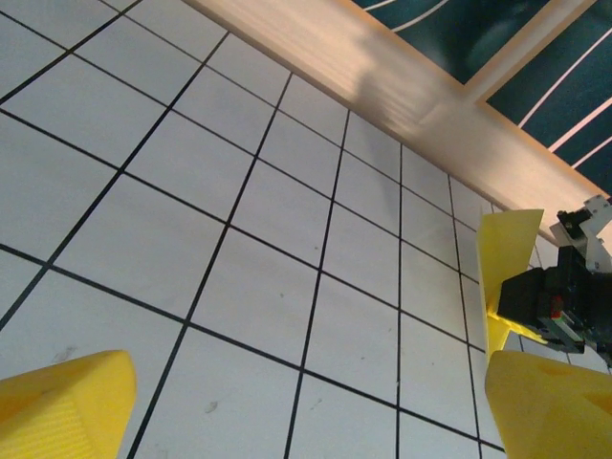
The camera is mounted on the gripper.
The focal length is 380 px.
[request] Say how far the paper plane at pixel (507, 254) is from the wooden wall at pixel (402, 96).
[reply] 297 mm
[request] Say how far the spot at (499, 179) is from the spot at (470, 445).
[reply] 448 mm
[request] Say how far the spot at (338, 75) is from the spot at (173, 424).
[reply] 492 mm
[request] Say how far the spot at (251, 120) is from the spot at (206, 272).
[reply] 206 mm
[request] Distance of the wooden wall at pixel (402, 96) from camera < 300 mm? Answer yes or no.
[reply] no
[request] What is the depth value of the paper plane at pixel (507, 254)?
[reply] 382 mm
